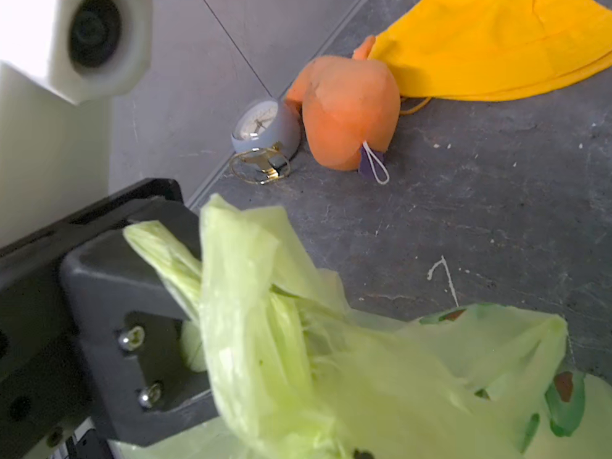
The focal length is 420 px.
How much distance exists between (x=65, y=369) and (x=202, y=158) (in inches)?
22.04

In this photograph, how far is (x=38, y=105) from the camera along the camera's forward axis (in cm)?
12.2

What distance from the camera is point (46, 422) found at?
0.426ft

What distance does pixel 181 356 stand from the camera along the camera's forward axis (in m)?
0.142

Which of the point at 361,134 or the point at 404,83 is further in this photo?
the point at 404,83

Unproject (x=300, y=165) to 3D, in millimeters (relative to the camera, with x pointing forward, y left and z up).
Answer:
(525, 4, 74)

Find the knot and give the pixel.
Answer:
(290, 337)

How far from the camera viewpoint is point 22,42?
0.103 metres

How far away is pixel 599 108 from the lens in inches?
14.00

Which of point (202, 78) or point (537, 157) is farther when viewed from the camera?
point (202, 78)

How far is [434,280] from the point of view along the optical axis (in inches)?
14.40

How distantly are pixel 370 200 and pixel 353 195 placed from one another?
0.024 meters

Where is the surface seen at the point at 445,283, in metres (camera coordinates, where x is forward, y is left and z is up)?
(0.359, -0.126, -0.045)

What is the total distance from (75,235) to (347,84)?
330mm

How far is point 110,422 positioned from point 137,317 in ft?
0.132

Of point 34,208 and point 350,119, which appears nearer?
point 34,208

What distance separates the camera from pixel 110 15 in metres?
0.115

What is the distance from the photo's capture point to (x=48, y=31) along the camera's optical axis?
3.98 inches
